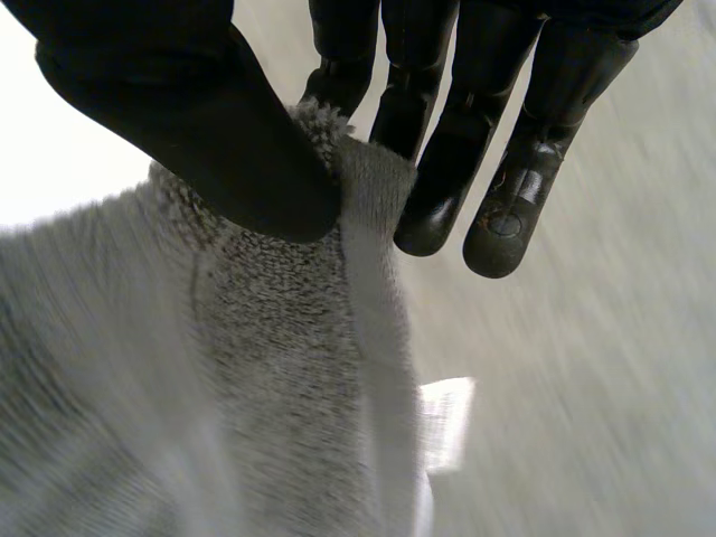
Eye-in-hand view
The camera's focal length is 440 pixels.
(1) Could you check if the white label at x=445, y=423 is closer to the camera than 400 millimeters?
Solution: no
(2) Out of pixel x=498, y=488 and pixel x=679, y=85, which is closer in?
Solution: pixel x=679, y=85
(3) Need depth of pixel x=637, y=214 from the camera.
Solution: 520 millimeters
